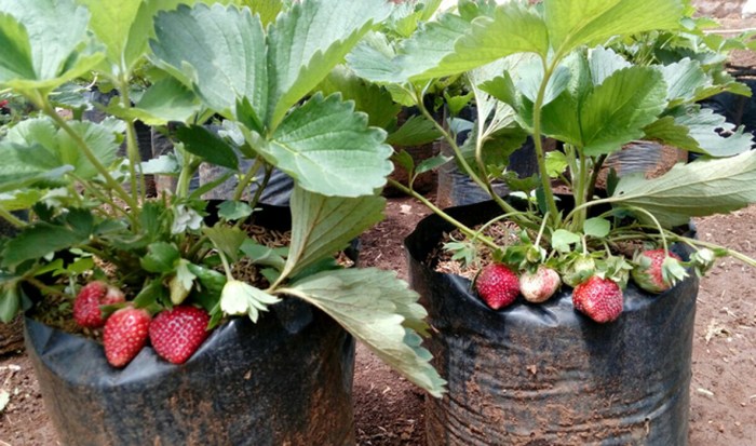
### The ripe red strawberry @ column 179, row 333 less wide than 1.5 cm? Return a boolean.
false

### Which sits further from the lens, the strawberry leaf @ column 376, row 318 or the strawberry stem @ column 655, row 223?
the strawberry stem

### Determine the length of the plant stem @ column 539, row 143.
10.3 cm

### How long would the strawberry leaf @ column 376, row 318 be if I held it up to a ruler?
8.9 cm

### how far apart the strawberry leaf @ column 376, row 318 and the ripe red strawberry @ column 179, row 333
10.6 cm

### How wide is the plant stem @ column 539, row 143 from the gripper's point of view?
0.4 cm

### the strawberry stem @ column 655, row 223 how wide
0.2 cm

